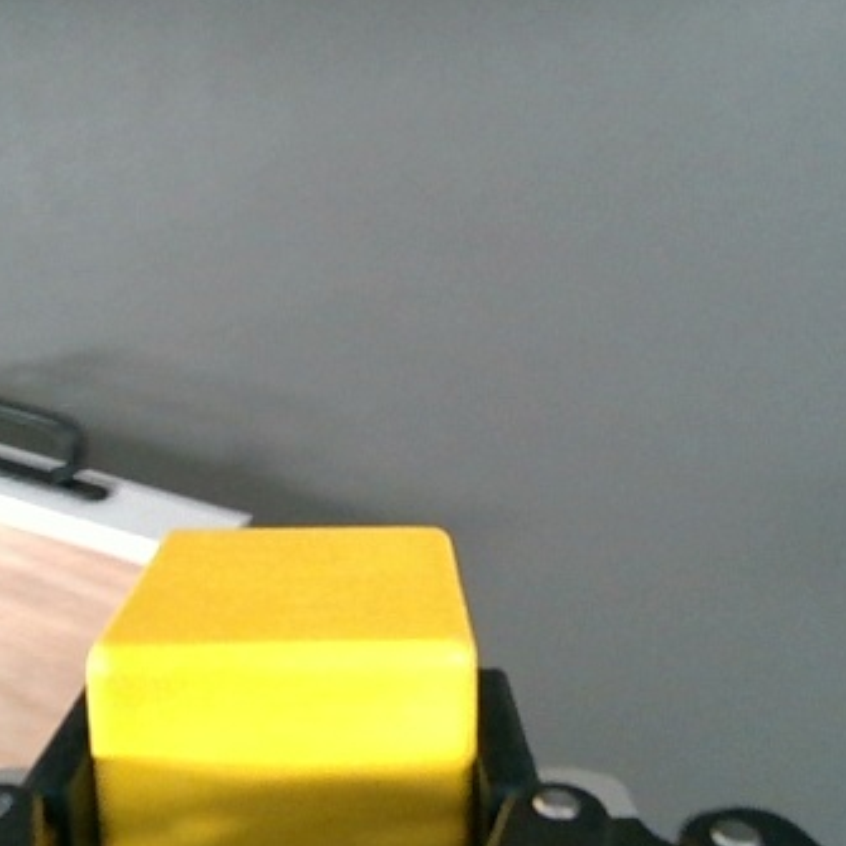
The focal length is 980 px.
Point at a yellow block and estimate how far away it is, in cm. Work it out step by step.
Pixel: (281, 675)
Edges: (94, 753), (473, 753)
Span in pixels = 473 - 94 = 379 px
Real span ≈ 4.8 cm
Depth = focal length * real span / span in pixels = 980 * 4.8 / 379 = 12.4 cm
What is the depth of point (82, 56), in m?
0.58
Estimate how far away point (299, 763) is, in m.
0.12
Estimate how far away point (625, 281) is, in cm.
55.4
